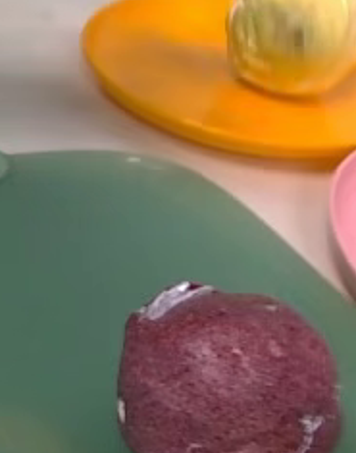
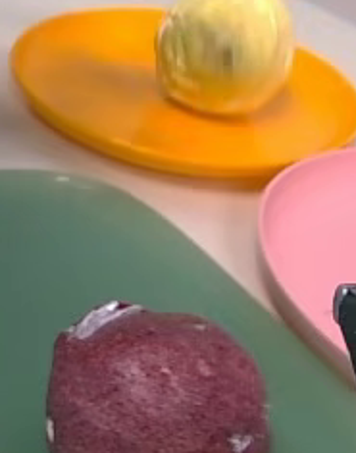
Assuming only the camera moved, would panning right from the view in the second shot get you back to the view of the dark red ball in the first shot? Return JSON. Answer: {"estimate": "no"}
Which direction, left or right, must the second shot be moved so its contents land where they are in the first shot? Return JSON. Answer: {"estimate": "right"}
